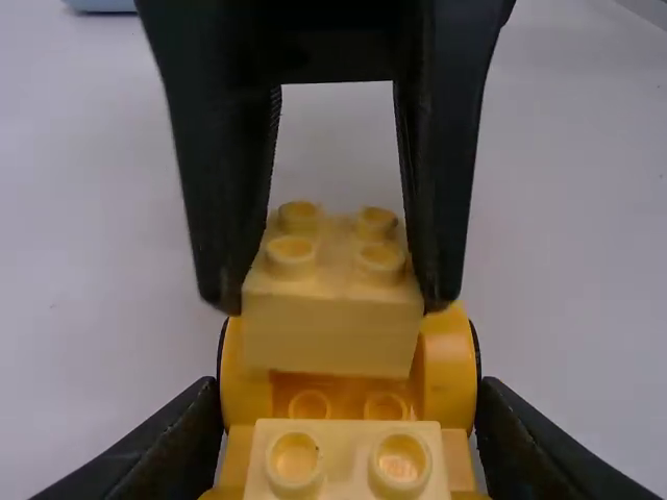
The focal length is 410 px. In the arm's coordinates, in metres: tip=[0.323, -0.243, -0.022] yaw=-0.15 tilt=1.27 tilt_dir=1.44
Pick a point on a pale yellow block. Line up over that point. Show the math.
Pale yellow block: pixel (344, 470)
Where the gripper would land: (344, 401)
Gap right in the image ≈ 0.001 m
Gap up in the image ≈ -0.023 m
Image right, in the arm's axes = (cos(yaw), sin(yaw)) = (cos(-0.15), sin(-0.15)) = (0.989, -0.149)
Image up, in the arm's axes = (-sin(yaw), cos(yaw)) = (0.149, 0.989)
Move = gap right × image right + gap up × image up = 0.001 × (0.989, -0.149) + (-0.023) × (0.149, 0.989) = (-0.002, -0.023) m
Target = tip + move = (0.323, -0.243) + (-0.002, -0.023) = (0.321, -0.266) m
Distance to move = √((-0.002)² + (-0.023)²) = 0.023 m
Lined up before the move (within 0.02 m)? 0.023 ≥ 0.02, so no
